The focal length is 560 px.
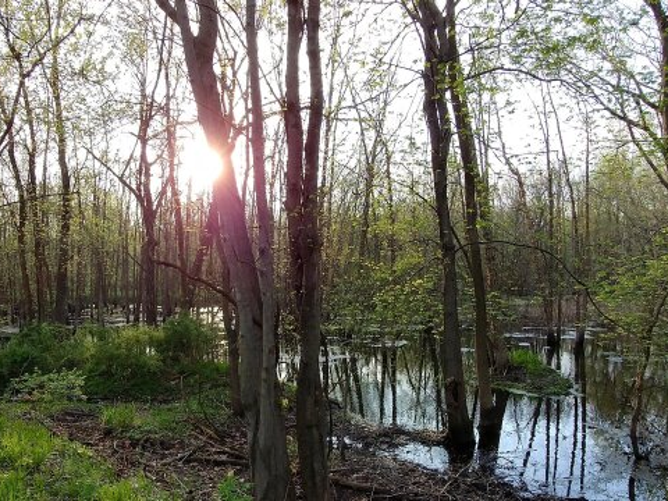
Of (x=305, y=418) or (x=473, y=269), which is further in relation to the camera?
(x=473, y=269)

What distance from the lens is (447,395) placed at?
9.63 meters

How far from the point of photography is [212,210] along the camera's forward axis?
872cm

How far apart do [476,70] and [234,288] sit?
641cm

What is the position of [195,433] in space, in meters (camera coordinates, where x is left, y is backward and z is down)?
(1.97, -8.09, 2.61)

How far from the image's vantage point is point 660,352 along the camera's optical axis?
28.9 feet

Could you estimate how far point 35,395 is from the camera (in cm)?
738

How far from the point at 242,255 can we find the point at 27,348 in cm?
857

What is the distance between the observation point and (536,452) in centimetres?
1015

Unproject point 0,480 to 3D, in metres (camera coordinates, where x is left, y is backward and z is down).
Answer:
(2.75, -4.74, 1.90)

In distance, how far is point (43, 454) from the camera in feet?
18.1

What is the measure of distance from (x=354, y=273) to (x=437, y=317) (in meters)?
3.52

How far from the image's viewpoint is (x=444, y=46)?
9327 mm

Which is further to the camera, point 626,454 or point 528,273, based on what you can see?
point 528,273

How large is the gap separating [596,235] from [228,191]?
119 ft

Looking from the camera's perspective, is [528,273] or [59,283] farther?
[528,273]

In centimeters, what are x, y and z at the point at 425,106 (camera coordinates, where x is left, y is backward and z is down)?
(-158, -970, -250)

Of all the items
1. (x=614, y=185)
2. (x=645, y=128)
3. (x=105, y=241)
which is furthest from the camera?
(x=105, y=241)

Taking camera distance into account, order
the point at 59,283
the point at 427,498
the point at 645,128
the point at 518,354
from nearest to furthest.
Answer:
1. the point at 427,498
2. the point at 645,128
3. the point at 518,354
4. the point at 59,283

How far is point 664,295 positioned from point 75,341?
36.8ft

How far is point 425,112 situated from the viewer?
9.76 meters

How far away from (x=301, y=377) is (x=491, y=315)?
11.1 m

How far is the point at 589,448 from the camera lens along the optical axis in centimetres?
1038
